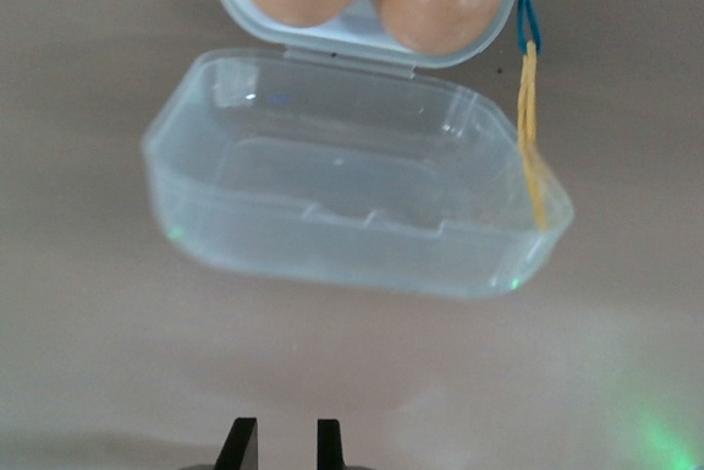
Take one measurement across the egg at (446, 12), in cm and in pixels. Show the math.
Physical size ≈ 3.7 cm
Edge pixels: (377, 12), (496, 12)
Size in pixels = 496 - 377 = 119 px
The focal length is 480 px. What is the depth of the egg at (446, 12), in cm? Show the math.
Depth = focal length · physical size / size in pixels = 480 · 3.7 / 119 = 14.9 cm
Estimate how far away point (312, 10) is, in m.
0.14
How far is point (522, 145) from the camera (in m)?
0.20
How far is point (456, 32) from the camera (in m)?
0.15
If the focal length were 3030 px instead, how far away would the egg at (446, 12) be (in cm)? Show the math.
Depth = focal length · physical size / size in pixels = 3030 · 3.7 / 119 = 94.2 cm
